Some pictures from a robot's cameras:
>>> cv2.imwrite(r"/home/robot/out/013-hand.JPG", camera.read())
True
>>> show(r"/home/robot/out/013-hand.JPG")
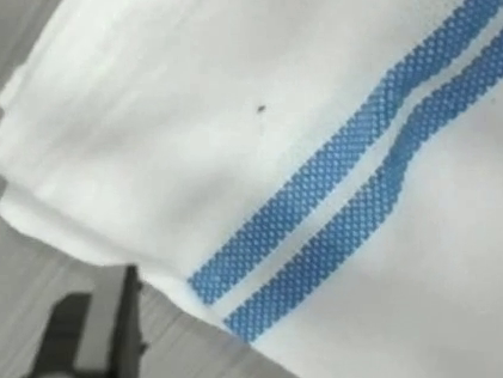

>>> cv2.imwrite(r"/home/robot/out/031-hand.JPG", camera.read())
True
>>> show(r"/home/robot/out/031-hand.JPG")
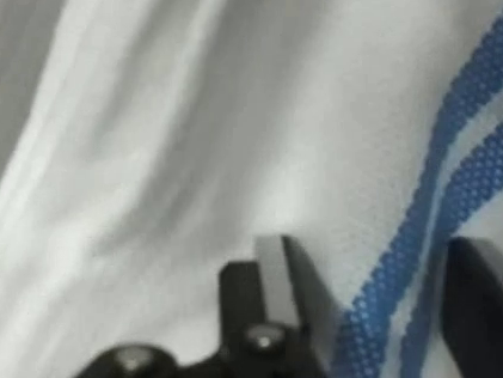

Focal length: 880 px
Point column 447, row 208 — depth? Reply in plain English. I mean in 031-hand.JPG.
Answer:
Roughly 16.4 cm.
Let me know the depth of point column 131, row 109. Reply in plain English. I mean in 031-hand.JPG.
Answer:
It's about 15.4 cm away.
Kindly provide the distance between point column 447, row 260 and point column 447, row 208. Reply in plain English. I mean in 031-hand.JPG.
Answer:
I'd say 1.1 cm.
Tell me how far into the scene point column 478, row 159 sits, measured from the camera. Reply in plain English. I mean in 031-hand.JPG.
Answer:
Roughly 16.2 cm.
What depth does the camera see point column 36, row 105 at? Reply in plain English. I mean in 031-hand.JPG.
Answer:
About 15.9 cm.
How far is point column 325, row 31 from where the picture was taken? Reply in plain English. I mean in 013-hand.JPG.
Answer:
Around 20.8 cm.
